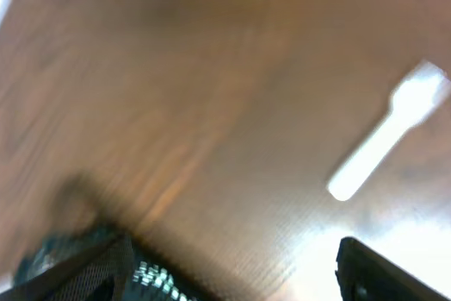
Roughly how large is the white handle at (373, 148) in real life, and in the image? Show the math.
Physical size ≈ 10.8 cm
Opposite edges: (333, 196), (399, 119)
Apparent size = √((399 - 333)² + (196 - 119)²) = 101 px
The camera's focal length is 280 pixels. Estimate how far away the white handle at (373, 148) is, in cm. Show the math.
Distance = focal length · physical size / apparent size = 280 · 10.8 / 101 = 29.9 cm
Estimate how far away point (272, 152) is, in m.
0.326
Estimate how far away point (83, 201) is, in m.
0.389
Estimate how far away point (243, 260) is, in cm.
35.0
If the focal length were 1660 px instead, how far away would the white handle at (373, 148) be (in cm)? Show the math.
Distance = focal length · physical size / apparent size = 1660 · 10.8 / 101 = 177.5 cm
